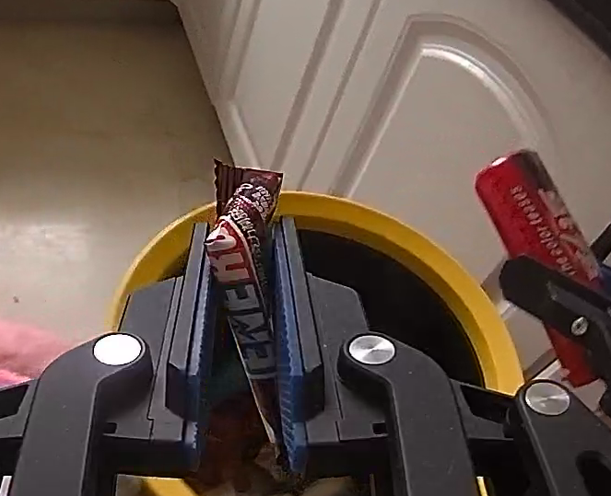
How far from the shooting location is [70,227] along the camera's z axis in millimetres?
940

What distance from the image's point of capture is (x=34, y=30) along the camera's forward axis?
1221 mm

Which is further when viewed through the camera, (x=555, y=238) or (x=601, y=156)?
(x=601, y=156)

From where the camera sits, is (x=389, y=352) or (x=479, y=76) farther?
(x=479, y=76)

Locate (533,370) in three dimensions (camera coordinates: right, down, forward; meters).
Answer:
(0.184, 0.107, 0.432)

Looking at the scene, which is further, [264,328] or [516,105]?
[516,105]

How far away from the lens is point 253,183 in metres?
0.131

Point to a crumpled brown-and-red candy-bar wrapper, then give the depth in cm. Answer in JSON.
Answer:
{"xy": [244, 249], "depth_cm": 10.4}

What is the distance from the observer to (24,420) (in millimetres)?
71

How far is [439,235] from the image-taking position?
525mm

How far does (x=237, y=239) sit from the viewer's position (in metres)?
0.104

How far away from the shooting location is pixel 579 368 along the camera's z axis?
0.180 m

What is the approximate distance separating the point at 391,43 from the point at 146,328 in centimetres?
52.9

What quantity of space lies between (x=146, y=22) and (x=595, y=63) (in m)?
1.284

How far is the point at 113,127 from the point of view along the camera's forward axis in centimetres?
111.5

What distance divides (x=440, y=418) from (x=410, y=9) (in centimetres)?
51.9

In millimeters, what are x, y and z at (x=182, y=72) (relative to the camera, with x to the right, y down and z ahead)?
(-294, -417, 1285)

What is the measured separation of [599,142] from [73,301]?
30.78 inches
